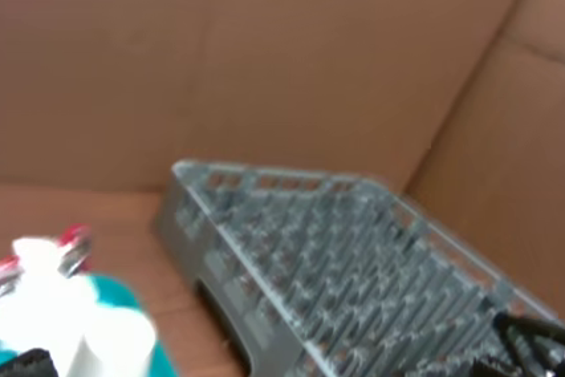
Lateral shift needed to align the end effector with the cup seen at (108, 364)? 12.3cm left
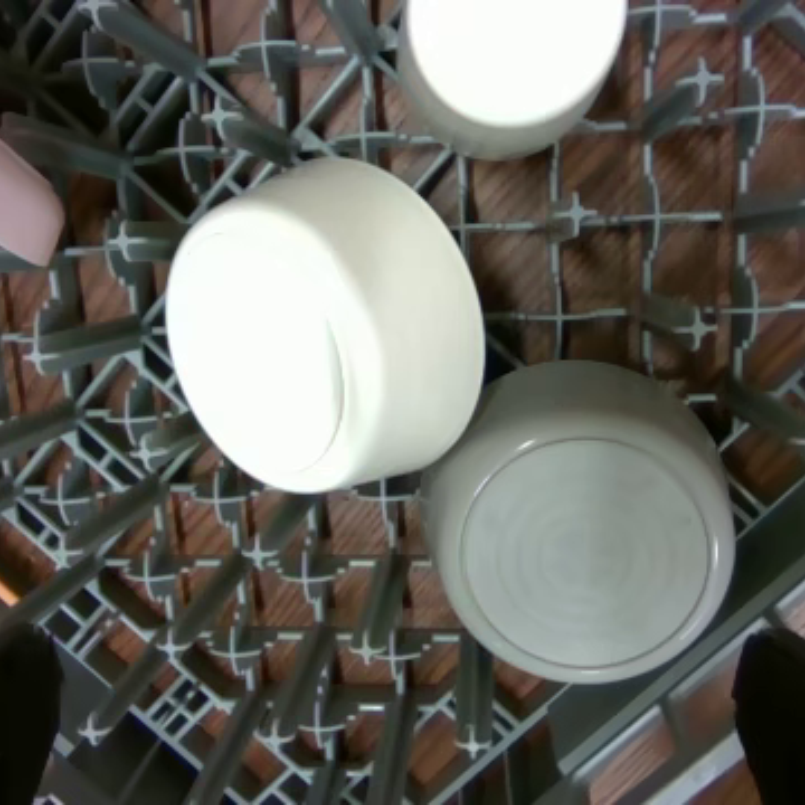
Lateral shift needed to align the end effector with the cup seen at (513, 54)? 3.0cm right
